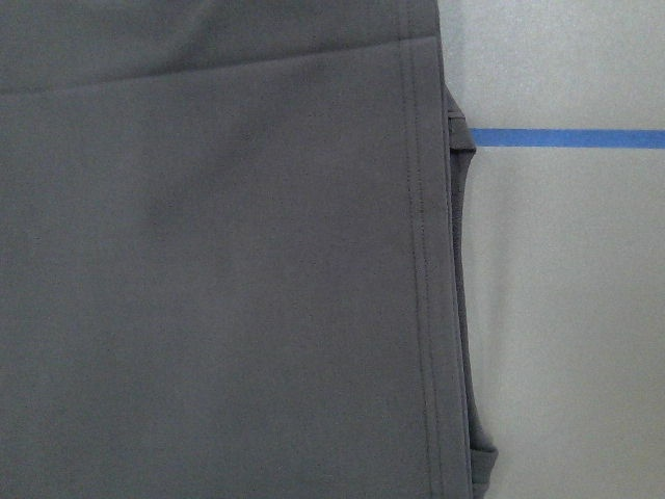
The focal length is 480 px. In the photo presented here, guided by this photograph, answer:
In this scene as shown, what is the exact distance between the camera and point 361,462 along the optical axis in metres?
0.278

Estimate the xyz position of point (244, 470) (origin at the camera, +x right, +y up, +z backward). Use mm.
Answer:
(-53, -133, -287)

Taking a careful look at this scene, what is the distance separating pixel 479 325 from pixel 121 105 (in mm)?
253

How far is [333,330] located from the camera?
0.922ft

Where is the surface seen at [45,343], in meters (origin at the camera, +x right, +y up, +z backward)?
(-0.183, -0.061, -0.304)

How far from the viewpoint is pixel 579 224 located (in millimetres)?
264

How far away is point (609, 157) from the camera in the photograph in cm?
26.2

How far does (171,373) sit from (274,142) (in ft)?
0.503

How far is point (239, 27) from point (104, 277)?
0.570 feet

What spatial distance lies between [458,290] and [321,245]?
0.083m

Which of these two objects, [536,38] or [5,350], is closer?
[536,38]

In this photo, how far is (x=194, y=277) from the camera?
29.2cm

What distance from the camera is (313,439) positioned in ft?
0.924

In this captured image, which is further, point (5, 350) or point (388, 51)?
point (5, 350)

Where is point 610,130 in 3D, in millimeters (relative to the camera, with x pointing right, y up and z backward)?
(151, 64, -262)

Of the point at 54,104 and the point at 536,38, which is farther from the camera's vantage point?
the point at 54,104

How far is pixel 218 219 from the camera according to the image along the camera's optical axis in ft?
0.951

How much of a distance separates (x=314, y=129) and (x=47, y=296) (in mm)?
199

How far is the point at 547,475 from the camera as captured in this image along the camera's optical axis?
0.873 ft

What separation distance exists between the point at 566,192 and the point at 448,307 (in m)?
0.090

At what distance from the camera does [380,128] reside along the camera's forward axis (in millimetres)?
275
